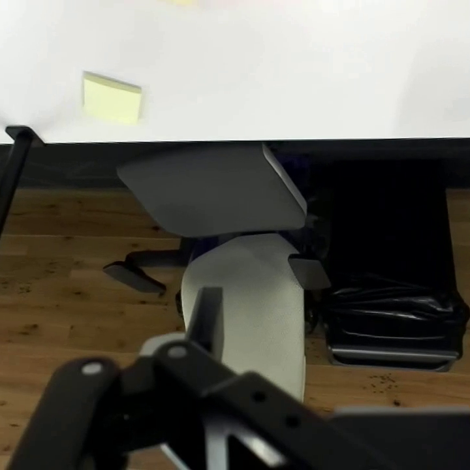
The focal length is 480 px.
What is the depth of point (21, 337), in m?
2.363
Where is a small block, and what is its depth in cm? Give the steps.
Pixel: (110, 95)
Endpoints: (82, 92), (139, 108)
Span in pixels = sqrt((139 - 82)**2 + (108 - 92)**2) = 59 px
Physical span ~ 8.3 cm
Distance = focal length * physical span / span in pixels = 480 * 8.3 / 59 = 67.5 cm
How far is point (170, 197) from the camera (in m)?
1.532
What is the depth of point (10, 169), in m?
0.800
